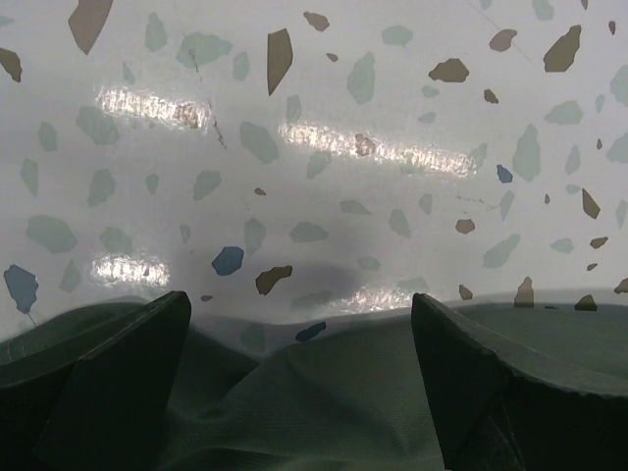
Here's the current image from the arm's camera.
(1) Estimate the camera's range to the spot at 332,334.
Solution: Looks like 7.5 in.
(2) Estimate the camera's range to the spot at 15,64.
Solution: Looks like 5.8 in.
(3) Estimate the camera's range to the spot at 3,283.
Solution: Looks like 6.4 in.
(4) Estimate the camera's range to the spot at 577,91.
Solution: Looks like 7.3 in.
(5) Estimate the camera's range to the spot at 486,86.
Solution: Looks like 7.0 in.
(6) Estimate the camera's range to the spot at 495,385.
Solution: Looks like 3.1 in.
